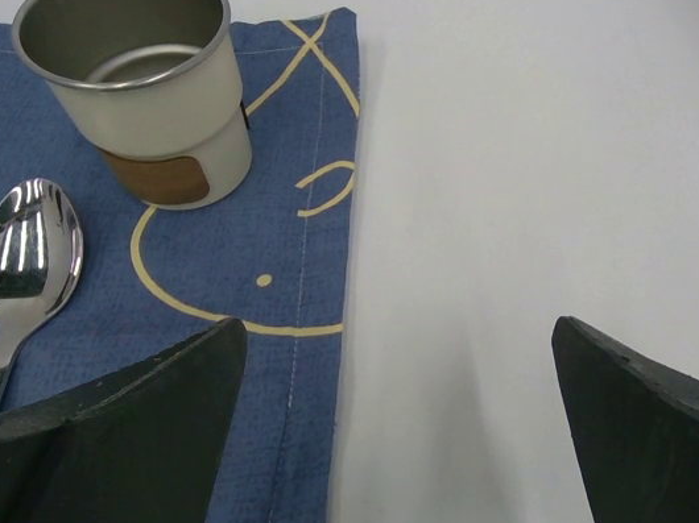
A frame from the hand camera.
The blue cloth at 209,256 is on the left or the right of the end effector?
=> Left.
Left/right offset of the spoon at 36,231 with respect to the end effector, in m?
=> Left: 0.150 m.
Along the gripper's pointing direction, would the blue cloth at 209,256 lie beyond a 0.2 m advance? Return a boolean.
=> False
